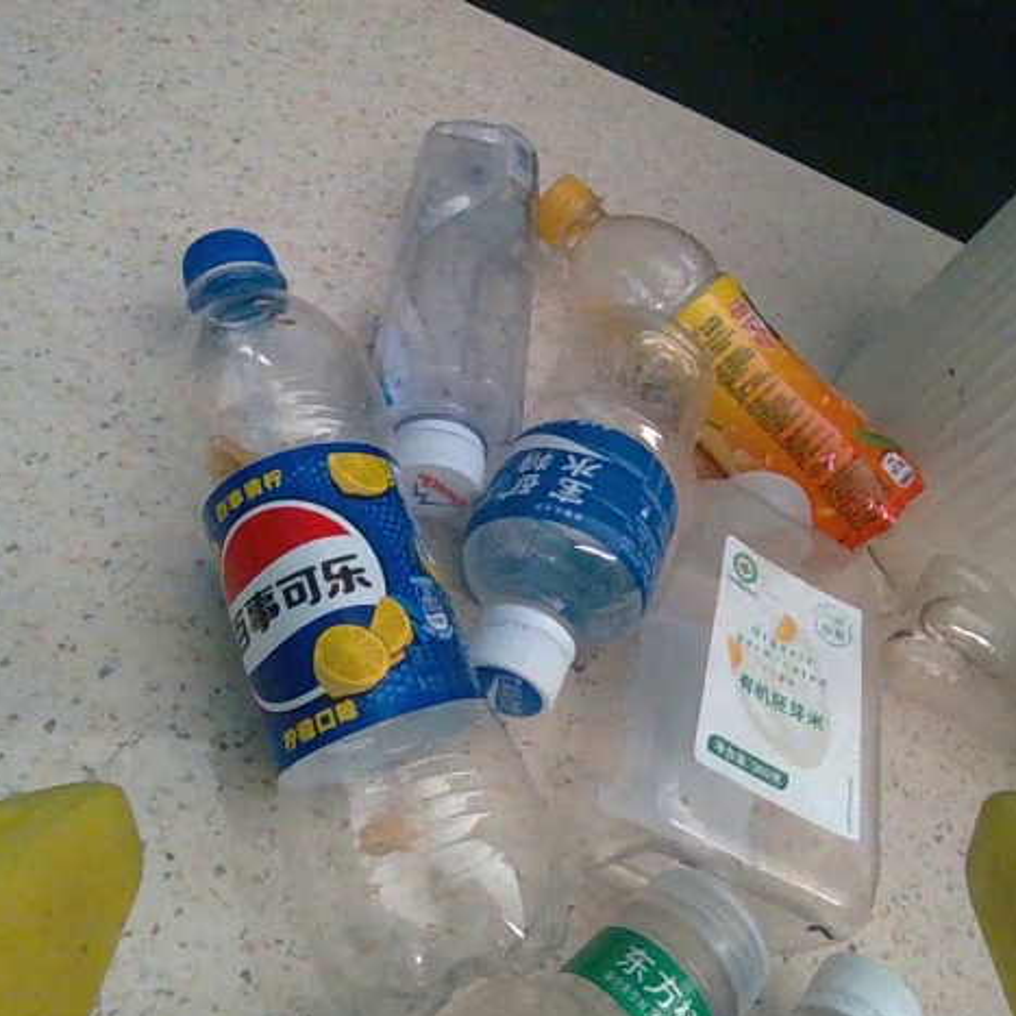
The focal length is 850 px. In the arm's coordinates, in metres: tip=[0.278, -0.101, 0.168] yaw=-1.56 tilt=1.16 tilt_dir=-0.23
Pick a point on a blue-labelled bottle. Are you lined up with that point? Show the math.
Blue-labelled bottle: pixel (573, 523)
Where the gripper would land if lowered straight down: (250, 987)
Error right in the image ~ 0.055 m
Error up in the image ~ 0.119 m
Image right, in the arm's axes = (cos(yaw), sin(yaw)) = (cos(-1.56), sin(-1.56)) = (0.011, -1.000)
Image up, in the arm's axes = (-sin(yaw), cos(yaw)) = (1.000, 0.011)
Move = error right * image right + error up * image up = 0.055 * (0.011, -1.000) + 0.119 * (1.000, 0.011) = (0.120, -0.054) m
Target = tip + move = (0.278, -0.101) + (0.120, -0.054) = (0.398, -0.155) m
Length of the move = sqrt(0.120**2 + (-0.054)**2) = 0.132 m
Lined up (within 0.02 m)? 0.132 >= 0.02, so no
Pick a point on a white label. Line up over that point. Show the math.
White label: pixel (769, 697)
Where the gripper would land if lowered straight down: (250, 987)
Error right in the image ~ 0.130 m
Error up in the image ~ 0.084 m
Image right, in the arm's axes = (cos(yaw), sin(yaw)) = (cos(-1.56), sin(-1.56)) = (0.011, -1.000)
Image up, in the arm's axes = (-sin(yaw), cos(yaw)) = (1.000, 0.011)
Move = error right * image right + error up * image up = 0.130 * (0.011, -1.000) + 0.084 * (1.000, 0.011) = (0.085, -0.129) m
Target = tip + move = (0.278, -0.101) + (0.085, -0.129) = (0.363, -0.230) m
Length of the move = sqrt(0.085**2 + (-0.129)**2) = 0.154 m
Lined up already (within 0.02 m)? 0.154 >= 0.02, so no
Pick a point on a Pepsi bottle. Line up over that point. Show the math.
Pepsi bottle: pixel (312, 599)
Where the gripper would land if lowered straight down: (250, 987)
Error right in the image ~ -0.013 m (measured parallel to the ground, though from here the point appears right of the landing spot)
Error up in the image ~ 0.078 m
Image right, in the arm's axes = (cos(yaw), sin(yaw)) = (cos(-1.56), sin(-1.56)) = (0.011, -1.000)
Image up, in the arm's axes = (-sin(yaw), cos(yaw)) = (1.000, 0.011)
Move = error right * image right + error up * image up = -0.013 * (0.011, -1.000) + 0.078 * (1.000, 0.011) = (0.078, 0.014) m
Target = tip + move = (0.278, -0.101) + (0.078, 0.014) = (0.356, -0.087) m
Length of the move = sqrt(0.078**2 + 0.014**2) = 0.079 m
Lined up already (within 0.02 m)? 0.079 >= 0.02, so no
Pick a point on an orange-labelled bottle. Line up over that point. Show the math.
Orange-labelled bottle: pixel (790, 414)
Where the gripper would land if lowered straight down: (250, 987)
Error right in the image ~ 0.162 m
Error up in the image ~ 0.215 m
Image right, in the arm's axes = (cos(yaw), sin(yaw)) = (cos(-1.56), sin(-1.56)) = (0.011, -1.000)
Image up, in the arm's axes = (-sin(yaw), cos(yaw)) = (1.000, 0.011)
Move = error right * image right + error up * image up = 0.162 * (0.011, -1.000) + 0.215 * (1.000, 0.011) = (0.217, -0.160) m
Target = tip + move = (0.278, -0.101) + (0.217, -0.160) = (0.495, -0.261) m
Length of the move = sqrt(0.217**2 + (-0.160)**2) = 0.270 m
Lined up already (within 0.02 m)? 0.270 >= 0.02, so no
